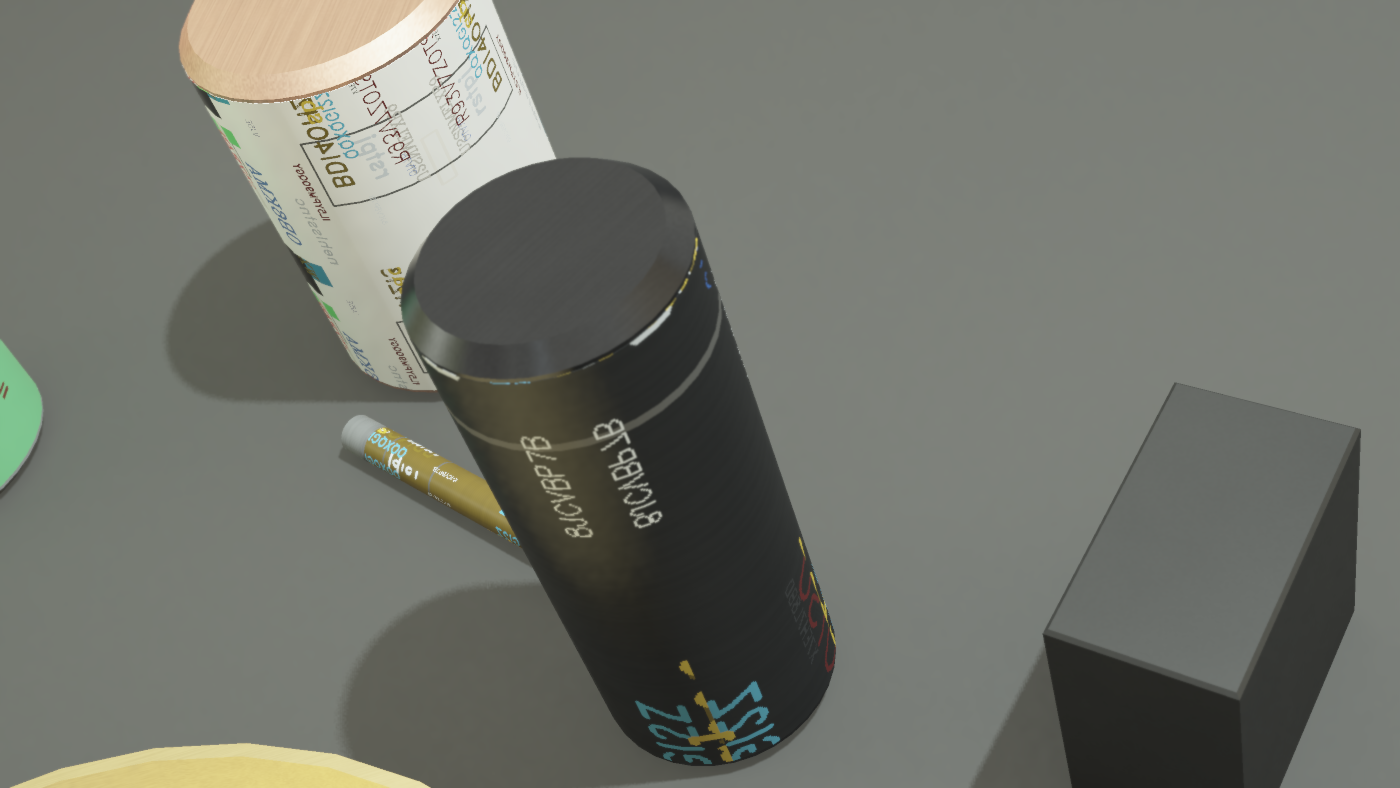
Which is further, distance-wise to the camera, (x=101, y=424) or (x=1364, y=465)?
(x=101, y=424)

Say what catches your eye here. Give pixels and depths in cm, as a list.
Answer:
- can (363, 138): 41.3 cm

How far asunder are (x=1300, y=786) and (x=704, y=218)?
230 mm

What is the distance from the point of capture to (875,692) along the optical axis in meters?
0.39

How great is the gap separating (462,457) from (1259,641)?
226 mm

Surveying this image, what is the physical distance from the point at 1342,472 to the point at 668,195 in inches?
5.20

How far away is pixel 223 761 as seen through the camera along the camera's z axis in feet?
1.19

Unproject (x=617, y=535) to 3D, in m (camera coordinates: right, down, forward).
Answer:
(-0.015, 0.025, 0.320)

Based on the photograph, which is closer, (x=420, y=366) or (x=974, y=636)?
(x=974, y=636)

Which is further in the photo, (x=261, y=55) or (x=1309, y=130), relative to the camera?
(x=1309, y=130)

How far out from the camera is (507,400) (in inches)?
11.60

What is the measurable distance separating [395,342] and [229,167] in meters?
0.15

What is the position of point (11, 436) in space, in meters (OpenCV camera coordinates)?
(-0.191, 0.012, 0.494)

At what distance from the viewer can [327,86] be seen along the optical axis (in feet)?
1.32

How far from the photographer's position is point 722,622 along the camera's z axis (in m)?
0.34

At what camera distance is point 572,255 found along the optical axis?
30.0 cm

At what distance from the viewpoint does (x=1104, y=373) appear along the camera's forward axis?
430mm

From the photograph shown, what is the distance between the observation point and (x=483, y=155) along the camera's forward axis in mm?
433
